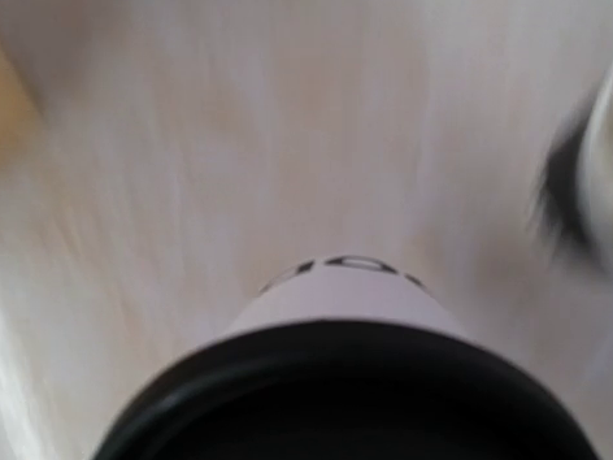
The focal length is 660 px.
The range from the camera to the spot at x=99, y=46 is 0.331 meters.
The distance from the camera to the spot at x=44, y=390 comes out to 0.317 meters.
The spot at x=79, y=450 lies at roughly 0.314 meters from the camera.
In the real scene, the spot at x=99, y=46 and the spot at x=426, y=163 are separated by 0.179 meters, point to point.
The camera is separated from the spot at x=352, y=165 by 0.329 meters.
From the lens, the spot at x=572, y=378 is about 0.322 meters away.
